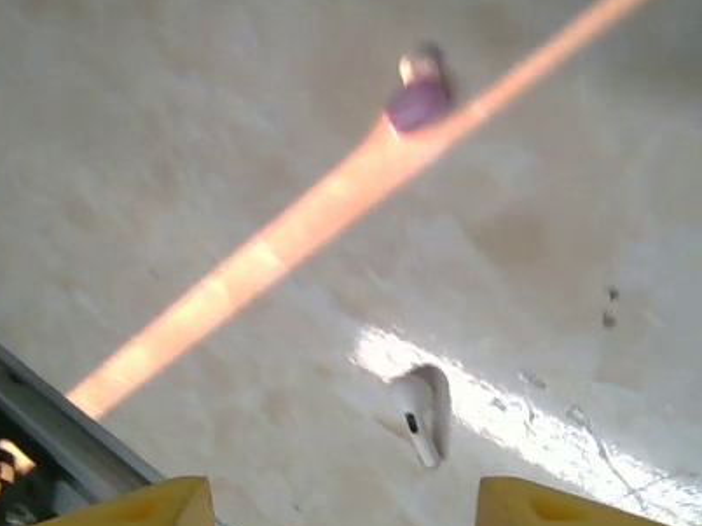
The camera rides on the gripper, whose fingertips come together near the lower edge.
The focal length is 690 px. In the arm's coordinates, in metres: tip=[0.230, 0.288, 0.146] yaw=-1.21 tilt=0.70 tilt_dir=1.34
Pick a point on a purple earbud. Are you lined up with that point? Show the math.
Purple earbud: at (418, 102)
Going straight down, the gripper lands at: (603, 336)
Gap right in the picture ≈ -0.055 m
Gap up in the picture ≈ 0.072 m
Picture right, in the arm's axes = (cos(yaw), sin(yaw)) = (cos(-1.21), sin(-1.21)) = (0.353, -0.936)
Picture up, in the arm's axes = (-sin(yaw), cos(yaw)) = (0.936, 0.353)
Move = gap right × picture right + gap up × picture up = -0.055 × (0.353, -0.936) + 0.072 × (0.936, 0.353) = (0.048, 0.077) m
Goal = tip + move = (0.230, 0.288) + (0.048, 0.077) = (0.278, 0.365) m
Distance to move = √(0.048² + 0.077²) = 0.091 m
Lined up (within 0.02 m)? 0.091 ≥ 0.02, so no
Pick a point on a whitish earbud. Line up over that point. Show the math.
Whitish earbud: at (419, 413)
Going straight down, the gripper lands at: (603, 336)
Gap right in the picture ≈ -0.061 m
Gap up in the picture ≈ -0.034 m
Picture right, in the arm's axes = (cos(yaw), sin(yaw)) = (cos(-1.21), sin(-1.21)) = (0.353, -0.936)
Picture up, in the arm's axes = (-sin(yaw), cos(yaw)) = (0.936, 0.353)
Move = gap right × picture right + gap up × picture up = -0.061 × (0.353, -0.936) + (-0.034) × (0.936, 0.353) = (-0.053, 0.045) m
Goal = tip + move = (0.230, 0.288) + (-0.053, 0.045) = (0.177, 0.333) m
Distance to move = √((-0.053)² + 0.045²) = 0.070 m
Lined up to begin with (within 0.02 m)? 0.070 ≥ 0.02, so no
